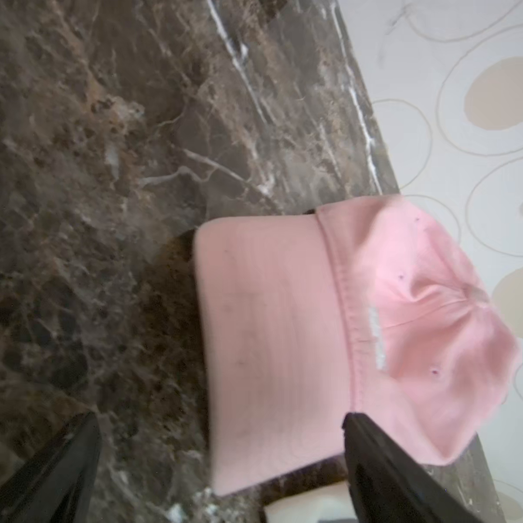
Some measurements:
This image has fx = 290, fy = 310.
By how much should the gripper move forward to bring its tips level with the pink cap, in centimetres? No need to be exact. 5
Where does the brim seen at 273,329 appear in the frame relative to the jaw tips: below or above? above
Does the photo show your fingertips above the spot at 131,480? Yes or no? yes
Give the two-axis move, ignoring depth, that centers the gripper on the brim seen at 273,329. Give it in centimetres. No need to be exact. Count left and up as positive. [-2, 1]
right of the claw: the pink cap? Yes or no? yes
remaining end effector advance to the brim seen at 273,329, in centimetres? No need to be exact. 4
